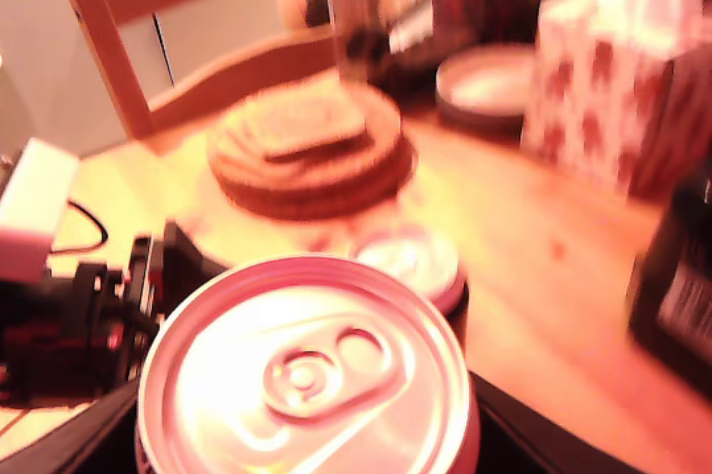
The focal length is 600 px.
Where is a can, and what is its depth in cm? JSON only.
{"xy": [308, 424], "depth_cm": 9.4}
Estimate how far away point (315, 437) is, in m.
0.092
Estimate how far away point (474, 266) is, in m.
0.443
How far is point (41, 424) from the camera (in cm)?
39.0
